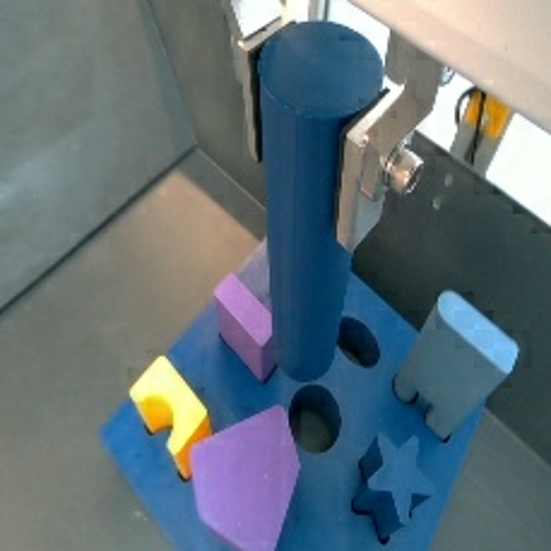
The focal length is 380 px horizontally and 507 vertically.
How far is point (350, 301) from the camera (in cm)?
35.8
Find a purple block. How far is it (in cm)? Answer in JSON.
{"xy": [246, 475], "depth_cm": 18.9}
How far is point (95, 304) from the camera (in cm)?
39.0
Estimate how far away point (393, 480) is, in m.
0.241
